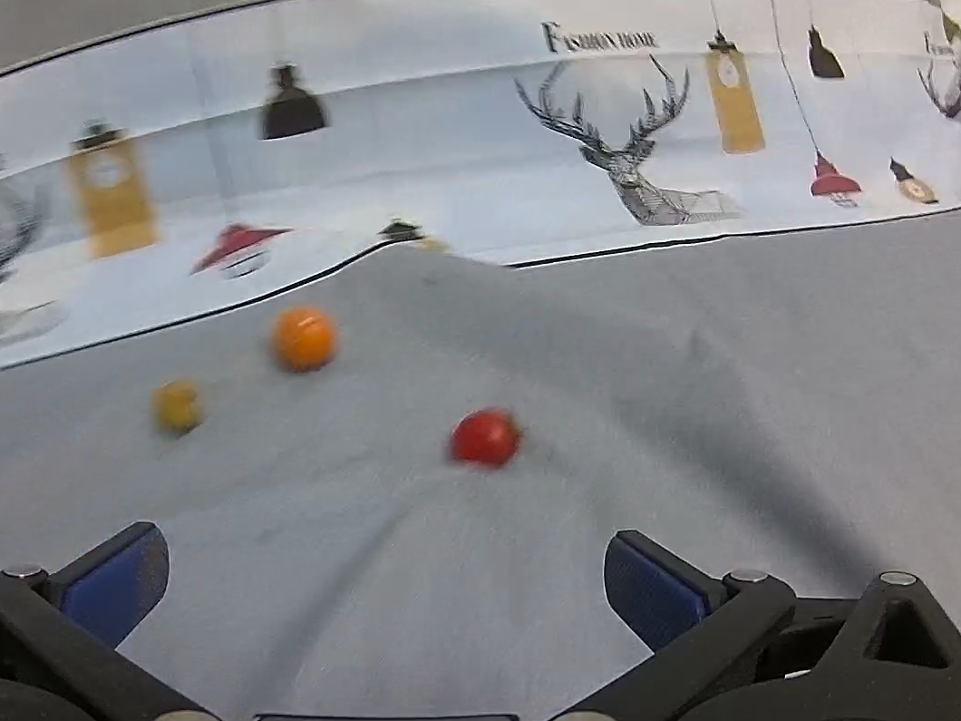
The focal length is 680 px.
[request] If the red fruit near (486,437) should be pushed away from the plastic-wrapped orange near (305,335), do the fingers go on its left or right side in the camera image?
[reply] left
[request] Hooking the plastic-wrapped orange near (305,335) and towing it leftward across the picture would take it which way, away from the centre or toward the centre?
[reply] away from the centre
